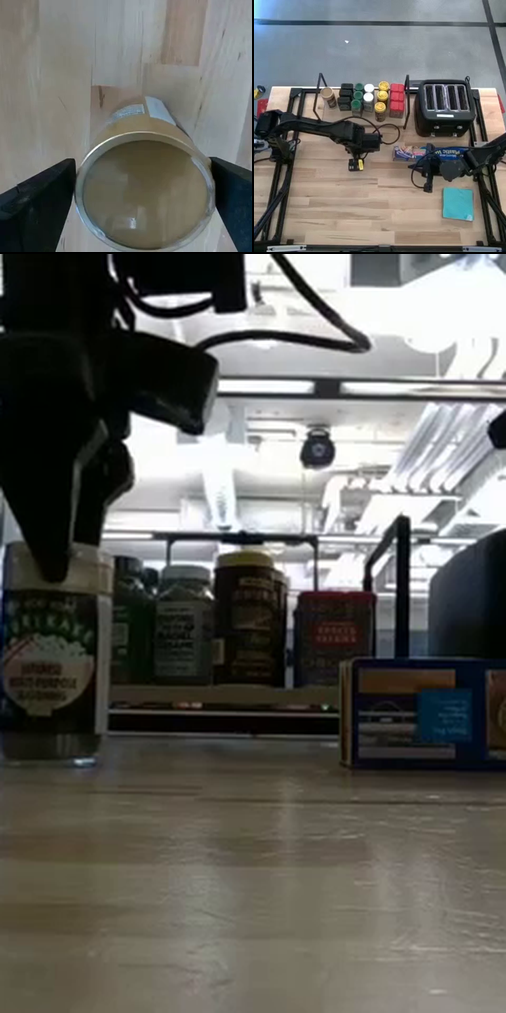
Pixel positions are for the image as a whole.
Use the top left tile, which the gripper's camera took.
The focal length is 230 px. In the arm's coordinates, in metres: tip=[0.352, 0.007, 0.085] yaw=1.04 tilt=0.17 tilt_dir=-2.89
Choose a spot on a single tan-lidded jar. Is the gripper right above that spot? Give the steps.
Single tan-lidded jar: at (142, 183)
Going straight down, the gripper lands at: (138, 167)
Offset right in the picture ≈ 0.002 m
Offset up in the picture ≈ -0.001 m
Picture right, in the arm's axes = (cos(yaw), sin(yaw)) = (cos(1.04), sin(1.04)) = (0.506, 0.862)
Picture up, in the arm's axes = (-sin(yaw), cos(yaw)) = (-0.862, 0.506)
Move = offset right · picture right + offset up · picture up = 0.002 · (0.506, 0.862) + (-0.001) · (-0.862, 0.506) = (0.002, 0.001) m
New position = tip + move = (0.352, 0.007) + (0.002, 0.001) = (0.354, 0.008) m
Length of the move = √(0.002² + 0.001²) = 0.002 m
Lined up (within 0.02 m)? 0.002 < 0.02, so yes
